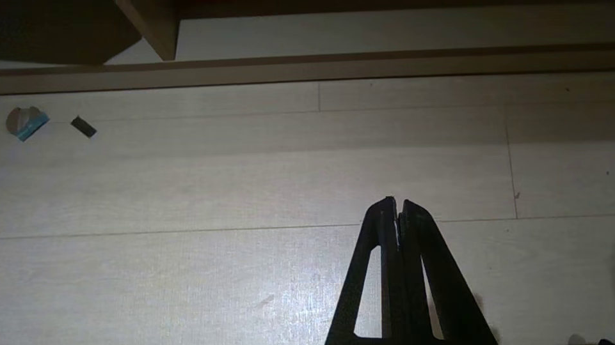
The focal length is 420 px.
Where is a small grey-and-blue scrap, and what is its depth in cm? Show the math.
Position in the image: (29, 125)
Edge pixels: (9, 133), (38, 108)
Apparent size = sqrt((38 - 9)^2 + (133 - 108)^2) = 38 px
Physical size ≈ 6.2 cm
Distance = focal length * physical size / apparent size = 420 * 6.2 / 38 = 68.5 cm
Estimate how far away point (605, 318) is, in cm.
61.8
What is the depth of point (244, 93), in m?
0.70
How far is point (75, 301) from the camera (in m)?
0.63
